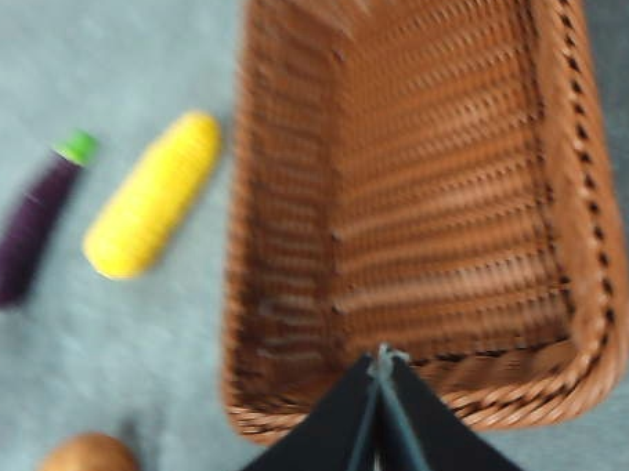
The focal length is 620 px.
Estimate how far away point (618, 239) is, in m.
0.219
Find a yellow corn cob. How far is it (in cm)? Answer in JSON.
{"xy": [134, 224], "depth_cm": 43.4}
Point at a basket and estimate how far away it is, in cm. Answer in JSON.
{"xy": [426, 210], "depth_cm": 32.3}
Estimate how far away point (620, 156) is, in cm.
29.1
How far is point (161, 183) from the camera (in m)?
0.436
